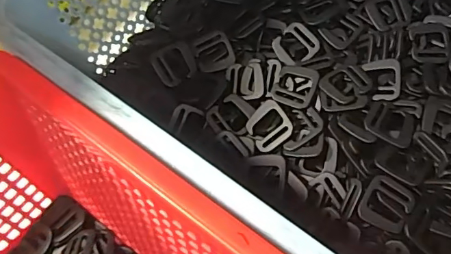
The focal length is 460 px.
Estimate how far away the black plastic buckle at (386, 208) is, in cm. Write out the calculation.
Endpoints: (397, 181), (375, 226)
Actual size ≈ 3.1 cm
Size in pixels = √((397 - 375)² + (226 - 181)²) = 50 px
Depth = focal length × actual size / size in pixels = 460 × 3.1 / 50 = 28.5 cm
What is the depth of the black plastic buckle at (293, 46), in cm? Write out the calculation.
Endpoints: (271, 43), (320, 43)
Actual size ≈ 3.6 cm
Size in pixels = 320 - 271 = 49 px
Depth = focal length × actual size / size in pixels = 460 × 3.6 / 49 = 33.8 cm
